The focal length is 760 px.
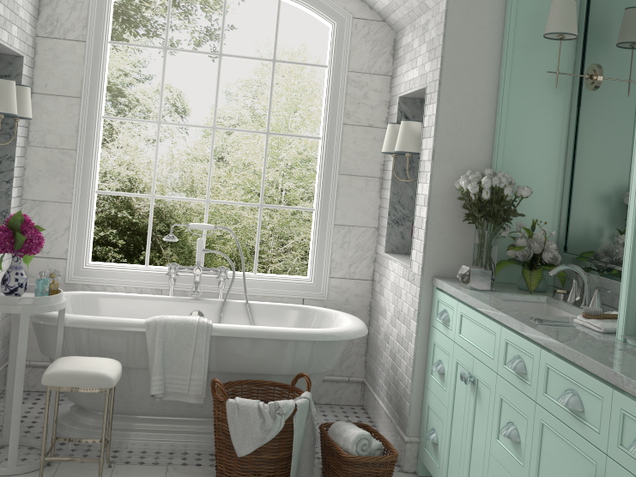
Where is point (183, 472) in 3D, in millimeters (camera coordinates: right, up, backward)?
(-726, -1256, -4218)

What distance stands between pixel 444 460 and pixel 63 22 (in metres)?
3.71

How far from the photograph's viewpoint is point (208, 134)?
33.9 feet

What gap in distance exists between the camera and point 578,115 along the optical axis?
4.28m

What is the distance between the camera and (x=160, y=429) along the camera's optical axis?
458 cm

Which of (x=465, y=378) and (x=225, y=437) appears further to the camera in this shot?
(x=225, y=437)

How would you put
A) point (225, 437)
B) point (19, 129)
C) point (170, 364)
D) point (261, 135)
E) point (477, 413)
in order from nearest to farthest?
point (477, 413) → point (225, 437) → point (170, 364) → point (19, 129) → point (261, 135)

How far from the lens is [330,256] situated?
18.1 feet

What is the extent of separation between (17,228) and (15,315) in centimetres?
56

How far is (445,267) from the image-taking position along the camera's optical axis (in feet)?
14.4

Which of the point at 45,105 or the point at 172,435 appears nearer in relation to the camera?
the point at 172,435

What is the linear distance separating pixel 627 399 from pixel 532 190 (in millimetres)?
2179

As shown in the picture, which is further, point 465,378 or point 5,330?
point 5,330

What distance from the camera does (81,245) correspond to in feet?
17.3

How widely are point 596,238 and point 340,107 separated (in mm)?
2153

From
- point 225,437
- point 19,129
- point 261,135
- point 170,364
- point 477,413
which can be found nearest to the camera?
point 477,413

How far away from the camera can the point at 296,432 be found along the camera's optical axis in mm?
3944

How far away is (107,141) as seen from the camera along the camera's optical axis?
10.2 meters

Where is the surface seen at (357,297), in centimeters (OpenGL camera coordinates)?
(29, -43, -559)

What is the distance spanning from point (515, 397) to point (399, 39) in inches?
118

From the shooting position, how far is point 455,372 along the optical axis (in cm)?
392

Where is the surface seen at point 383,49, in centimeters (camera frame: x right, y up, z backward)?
(47, 137, -543)

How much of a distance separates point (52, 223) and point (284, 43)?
5881 millimetres
